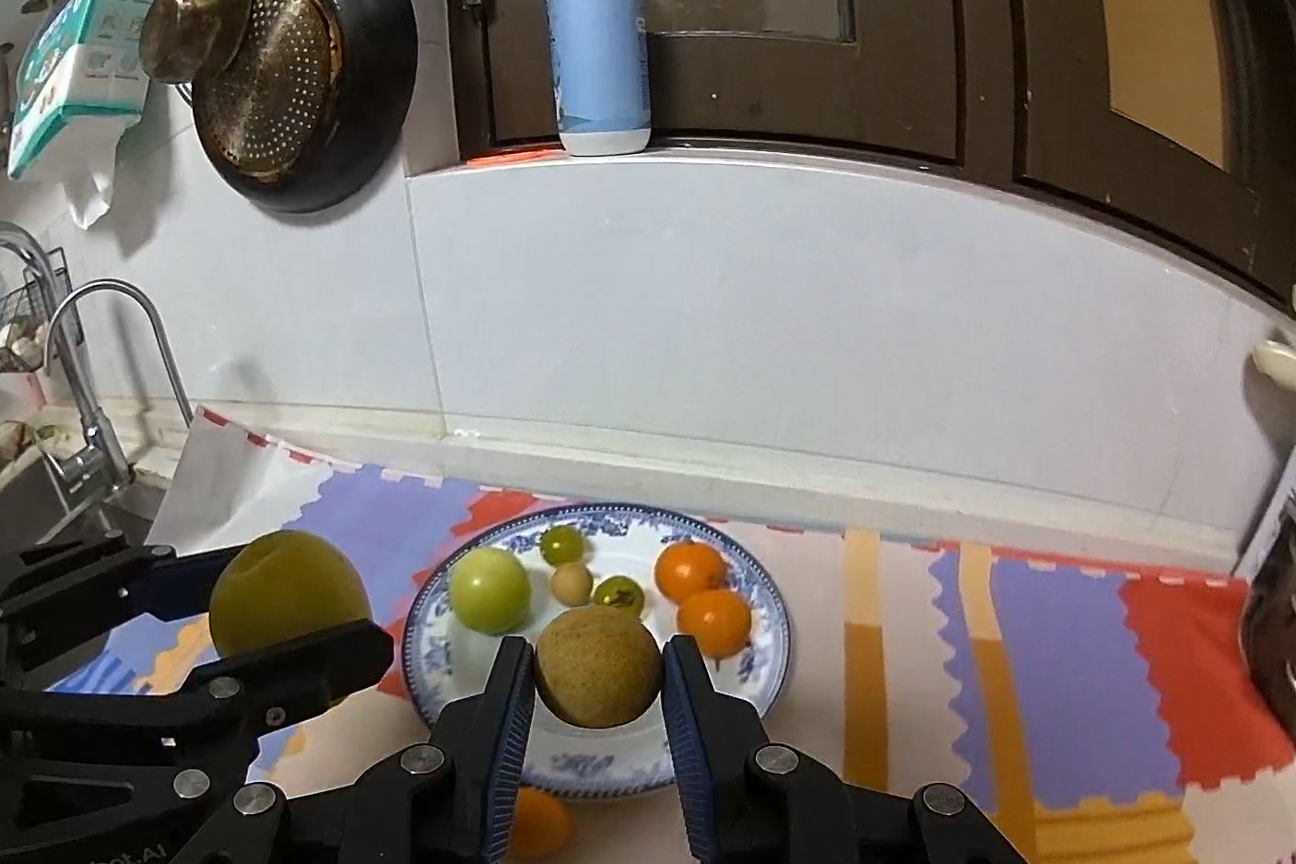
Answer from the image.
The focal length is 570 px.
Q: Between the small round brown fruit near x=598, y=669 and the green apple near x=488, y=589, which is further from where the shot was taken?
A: The green apple, it's more distant.
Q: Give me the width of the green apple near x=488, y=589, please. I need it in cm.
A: It measures about 4.9 cm.
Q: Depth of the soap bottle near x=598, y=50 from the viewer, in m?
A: Roughly 0.257 m.
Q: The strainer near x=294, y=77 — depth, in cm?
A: I'd estimate 25.5 cm.
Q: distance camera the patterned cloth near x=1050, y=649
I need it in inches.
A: The camera is 10.6 in from the patterned cloth near x=1050, y=649.
